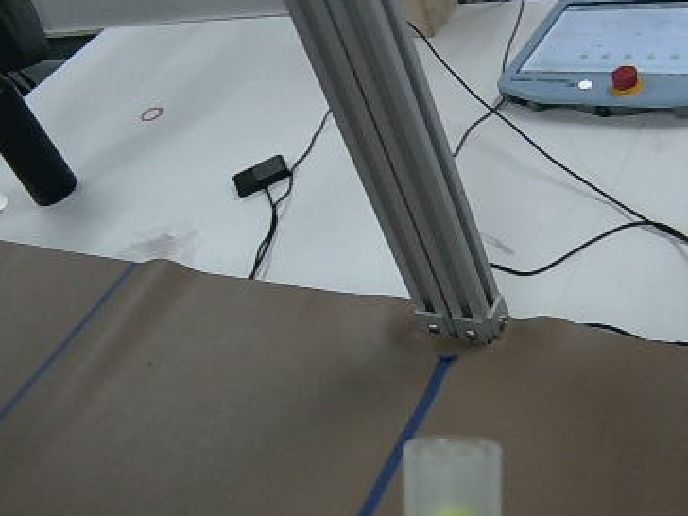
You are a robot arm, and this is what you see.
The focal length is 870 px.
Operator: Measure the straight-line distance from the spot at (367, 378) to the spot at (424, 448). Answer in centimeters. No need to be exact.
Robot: Around 54 centimeters.
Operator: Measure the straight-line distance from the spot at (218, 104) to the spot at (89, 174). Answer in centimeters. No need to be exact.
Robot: Around 22 centimeters.
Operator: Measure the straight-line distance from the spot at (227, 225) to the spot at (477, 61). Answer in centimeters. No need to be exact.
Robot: Around 41 centimeters.
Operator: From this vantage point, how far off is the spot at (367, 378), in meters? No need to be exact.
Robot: 0.68 meters from the camera.
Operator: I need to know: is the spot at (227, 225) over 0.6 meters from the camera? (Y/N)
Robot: Y.
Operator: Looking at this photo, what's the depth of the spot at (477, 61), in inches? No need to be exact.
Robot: That's 47 inches.
